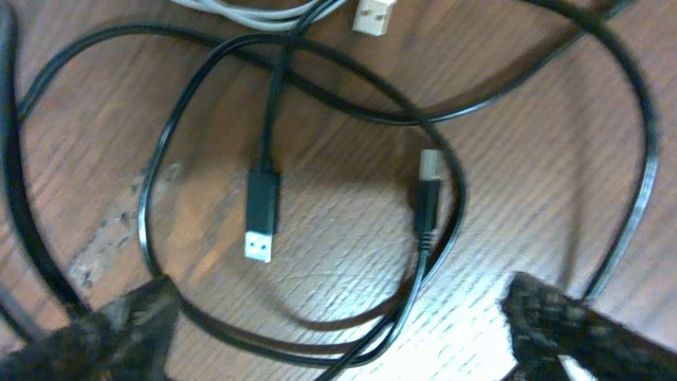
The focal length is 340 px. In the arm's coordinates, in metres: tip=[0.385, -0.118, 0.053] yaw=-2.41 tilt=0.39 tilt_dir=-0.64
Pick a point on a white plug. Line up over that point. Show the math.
White plug: pixel (370, 26)
Where the gripper would land: (346, 258)
Offset right in the picture ≈ 0.010 m
Offset up in the picture ≈ 0.099 m
Picture right, in the arm's axes = (cos(yaw), sin(yaw)) = (cos(-2.41), sin(-2.41)) = (-0.744, -0.668)
Picture up, in the arm's axes = (-sin(yaw), cos(yaw)) = (0.668, -0.744)
Move = offset right · picture right + offset up · picture up = 0.010 · (-0.744, -0.668) + 0.099 · (0.668, -0.744) = (0.059, -0.080) m
New position = tip + move = (0.385, -0.118) + (0.059, -0.080) = (0.444, -0.198) m
Distance to move = √(0.059² + (-0.080)²) = 0.099 m
Lined up before moving (within 0.02 m)? 0.099 ≥ 0.02, so no
